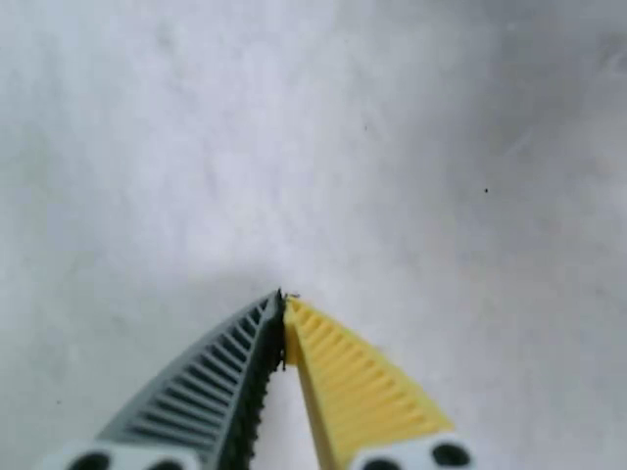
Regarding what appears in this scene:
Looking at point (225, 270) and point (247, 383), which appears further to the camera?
point (225, 270)

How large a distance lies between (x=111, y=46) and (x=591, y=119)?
0.164 meters

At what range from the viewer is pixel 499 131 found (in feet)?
0.470

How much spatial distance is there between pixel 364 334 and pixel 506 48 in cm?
10.5

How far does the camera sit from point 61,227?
15.1cm

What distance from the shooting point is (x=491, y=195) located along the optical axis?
141 millimetres

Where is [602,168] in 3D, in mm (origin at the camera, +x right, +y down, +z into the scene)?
(90, -21, 139)

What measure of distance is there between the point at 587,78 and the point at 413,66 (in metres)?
0.056

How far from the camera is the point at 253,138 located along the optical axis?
15.0cm

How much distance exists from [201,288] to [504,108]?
0.376 ft

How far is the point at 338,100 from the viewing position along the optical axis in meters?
0.149

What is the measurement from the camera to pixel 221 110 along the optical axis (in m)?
0.152

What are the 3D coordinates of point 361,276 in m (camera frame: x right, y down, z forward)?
(0.015, 0.013, 0.141)

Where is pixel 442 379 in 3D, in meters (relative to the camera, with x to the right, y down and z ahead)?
(0.039, 0.044, 0.135)

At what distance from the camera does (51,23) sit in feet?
0.529

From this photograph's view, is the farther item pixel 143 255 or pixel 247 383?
pixel 143 255

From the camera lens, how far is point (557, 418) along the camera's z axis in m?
0.131

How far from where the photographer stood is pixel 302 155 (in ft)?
0.484

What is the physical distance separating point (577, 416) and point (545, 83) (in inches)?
4.09

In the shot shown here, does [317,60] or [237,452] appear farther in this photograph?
[317,60]

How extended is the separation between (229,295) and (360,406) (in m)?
0.068
